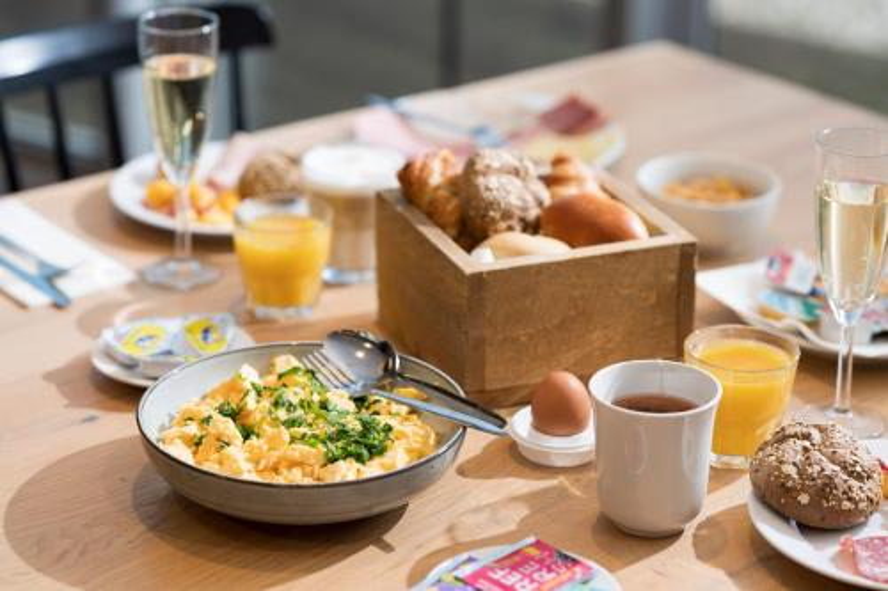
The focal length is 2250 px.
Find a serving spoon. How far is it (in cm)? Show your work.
Position in the image: (386, 370)
Edges: (324, 339), (505, 428)
Size in pixels = √((505 − 324)² + (428 − 339)²) = 202 px
Actual size ≈ 14.8 cm
Depth = focal length × actual size ÷ size in pixels = 2250 × 14.8 ÷ 202 = 164.9 cm
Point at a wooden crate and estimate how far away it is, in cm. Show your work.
Position in the image: (533, 300)
Edges: (380, 300), (693, 300)
Size in pixels = 693 − 380 = 313 px
Actual size ≈ 24.0 cm
Depth = focal length × actual size ÷ size in pixels = 2250 × 24.0 ÷ 313 = 172.5 cm
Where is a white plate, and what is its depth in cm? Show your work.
Position in the image: (597, 579)
Edges: (436, 567), (618, 583)
Size in pixels = √((618 − 436)² + (583 − 567)²) = 183 px
Actual size ≈ 11.9 cm
Depth = focal length × actual size ÷ size in pixels = 2250 × 11.9 ÷ 183 = 146.3 cm
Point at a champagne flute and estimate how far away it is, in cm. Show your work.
Position in the image: (178, 121)
Edges: (178, 7), (182, 288)
Size in pixels = √((182 − 178)² + (288 − 7)²) = 281 px
Actual size ≈ 23.8 cm
Depth = focal length × actual size ÷ size in pixels = 2250 × 23.8 ÷ 281 = 190.6 cm
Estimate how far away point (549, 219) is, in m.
1.77
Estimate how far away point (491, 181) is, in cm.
177.4
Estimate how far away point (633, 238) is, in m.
1.74
